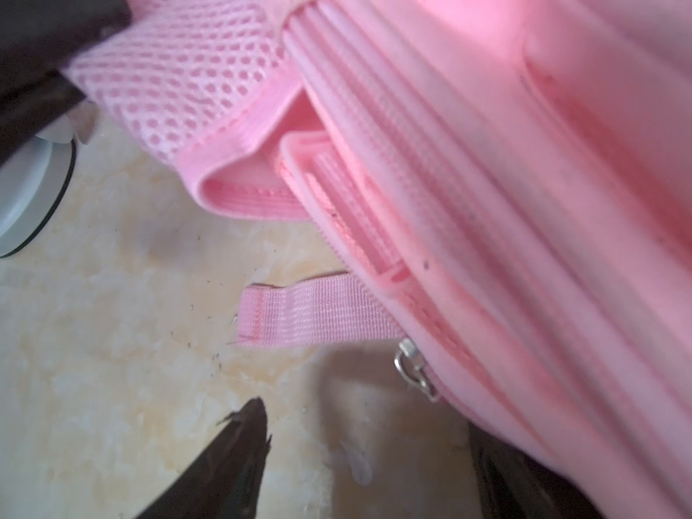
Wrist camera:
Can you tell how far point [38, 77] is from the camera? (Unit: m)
0.065 metres.
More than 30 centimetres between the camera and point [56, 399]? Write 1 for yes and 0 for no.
0
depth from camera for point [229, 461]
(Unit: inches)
3.1 inches.
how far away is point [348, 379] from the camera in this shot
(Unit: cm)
11.7 centimetres.
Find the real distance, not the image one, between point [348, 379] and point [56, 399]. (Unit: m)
0.184 metres.
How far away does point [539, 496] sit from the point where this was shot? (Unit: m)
0.061 metres.
